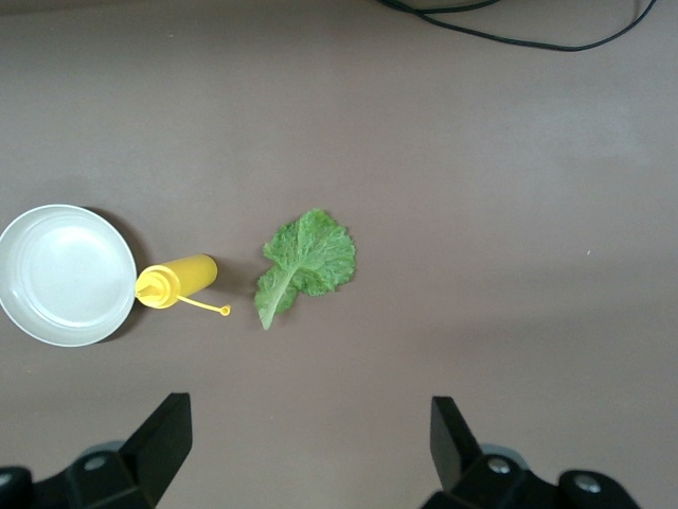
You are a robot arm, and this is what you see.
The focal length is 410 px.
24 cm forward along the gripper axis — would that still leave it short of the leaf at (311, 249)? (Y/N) Y
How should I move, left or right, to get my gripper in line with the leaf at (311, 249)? left
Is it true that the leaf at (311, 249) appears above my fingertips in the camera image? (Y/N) Y
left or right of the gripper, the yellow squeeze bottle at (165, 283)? left
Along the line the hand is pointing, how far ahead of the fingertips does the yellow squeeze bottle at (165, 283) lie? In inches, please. 10.7
